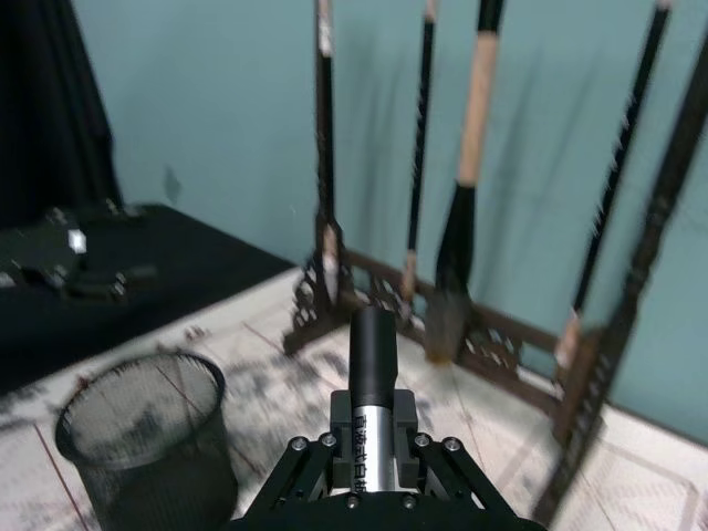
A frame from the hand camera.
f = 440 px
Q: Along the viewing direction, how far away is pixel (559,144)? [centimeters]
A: Estimated at 35.1 cm.
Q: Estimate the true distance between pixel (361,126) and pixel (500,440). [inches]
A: Close to 13.6 in.
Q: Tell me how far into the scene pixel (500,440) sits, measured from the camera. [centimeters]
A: Pixel (500,440) sits about 31.1 cm away.
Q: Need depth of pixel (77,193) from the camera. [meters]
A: Maybe 0.859 m.
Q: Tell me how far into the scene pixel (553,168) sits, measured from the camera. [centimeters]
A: The camera is 36.1 cm from pixel (553,168).
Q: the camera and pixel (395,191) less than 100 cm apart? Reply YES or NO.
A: YES
